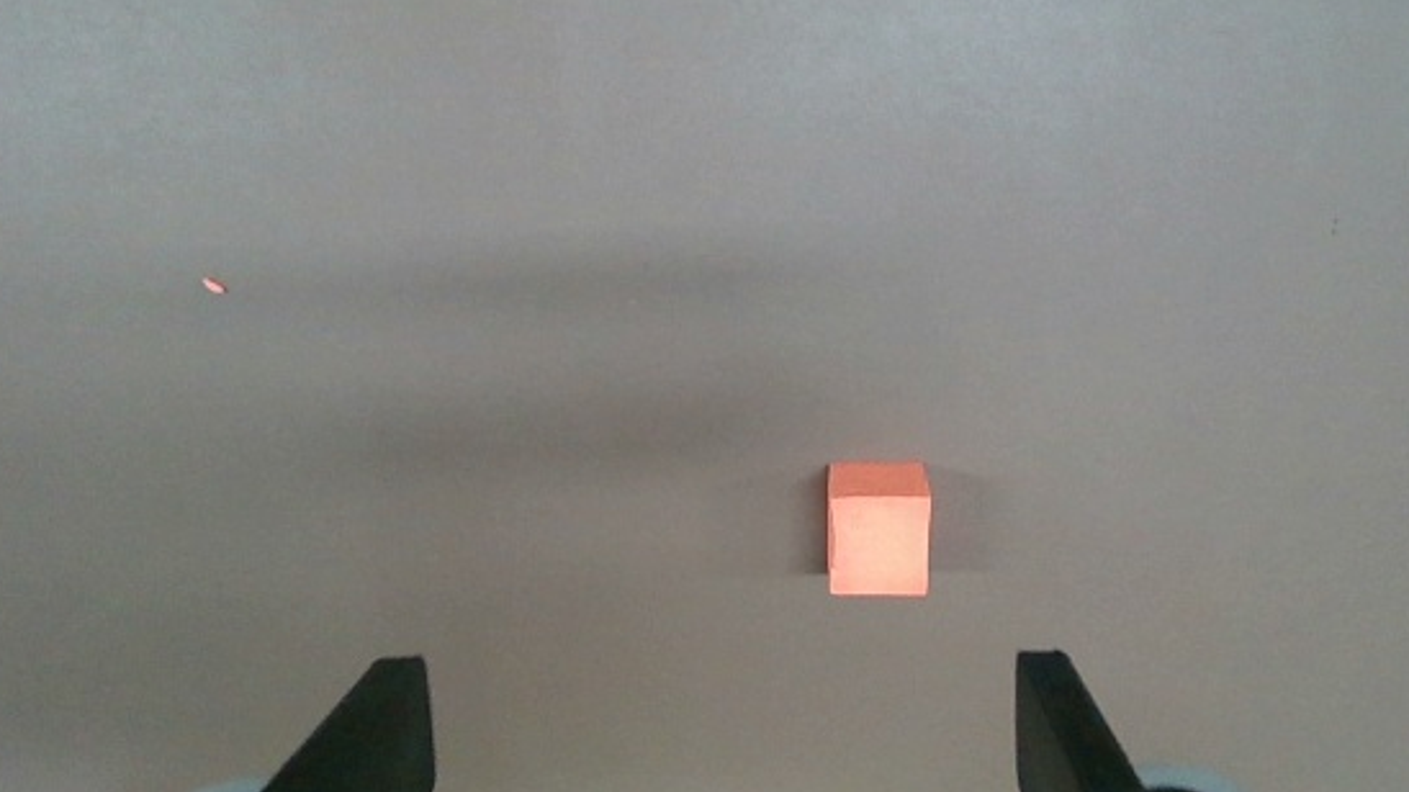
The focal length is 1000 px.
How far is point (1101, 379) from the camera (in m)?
0.63
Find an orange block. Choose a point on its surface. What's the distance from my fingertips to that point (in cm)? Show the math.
Where the fingertips would meet: at (725, 669), depth ≈ 16.4 cm
Orange block: at (878, 497), depth ≈ 58.9 cm
Forward = object depth - fingertip depth = 58.9 - 16.4 = 42.5 cm
Right of the fingertips ≈ 6.2 cm
Down from the fingertips ≈ 5.3 cm
Straight-line distance = sqrt(forward^2 + right^2 + down^2) = sqrt(42.5^2 + 6.2^2 + 5.3^2) = 43.3 cm
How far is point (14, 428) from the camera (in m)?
0.66
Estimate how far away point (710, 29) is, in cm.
59.5
